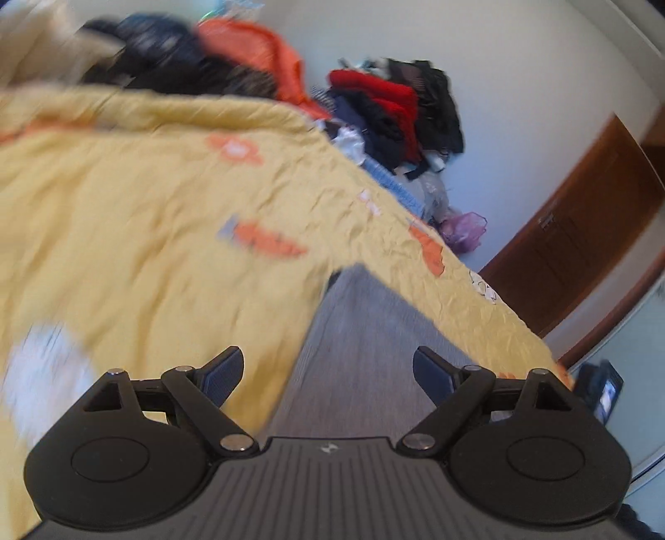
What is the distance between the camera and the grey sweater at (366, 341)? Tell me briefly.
Roughly 28.3 centimeters from the viewpoint.
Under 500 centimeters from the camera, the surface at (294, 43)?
yes
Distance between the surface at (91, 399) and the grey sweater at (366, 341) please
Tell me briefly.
I get 24.2 centimeters.
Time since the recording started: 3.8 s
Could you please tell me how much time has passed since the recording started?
3.8 s
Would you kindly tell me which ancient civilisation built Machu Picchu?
The Inca
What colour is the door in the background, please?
Brown
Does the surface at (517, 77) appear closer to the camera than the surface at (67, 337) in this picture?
no
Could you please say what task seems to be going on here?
A grey piece of fabric seems to be being folded or handled on a bed.
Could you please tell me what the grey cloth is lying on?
A yellow patterned blanket
